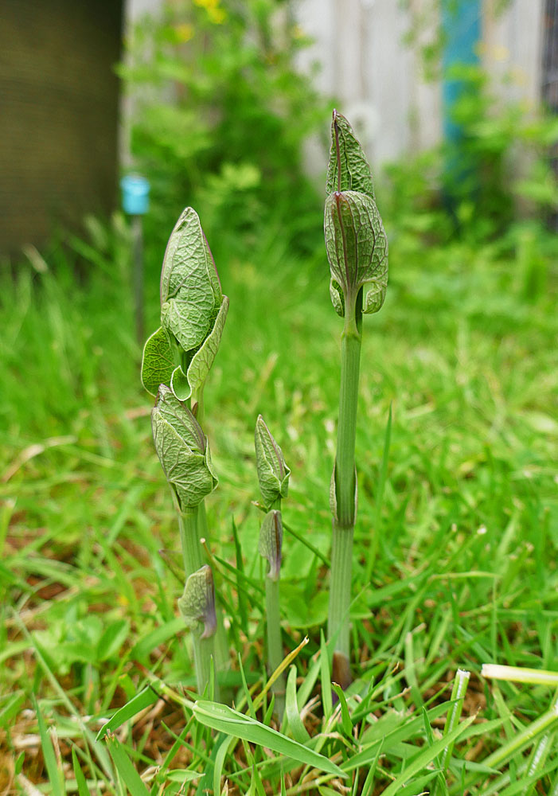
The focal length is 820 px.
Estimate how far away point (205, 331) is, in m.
0.287
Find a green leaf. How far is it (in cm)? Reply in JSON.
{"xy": [259, 735], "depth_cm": 28.7}
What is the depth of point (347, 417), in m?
0.300
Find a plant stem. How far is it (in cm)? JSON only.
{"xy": [346, 494], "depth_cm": 31.0}
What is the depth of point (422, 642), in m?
0.385
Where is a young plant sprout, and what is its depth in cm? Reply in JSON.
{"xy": [348, 302], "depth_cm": 28.7}
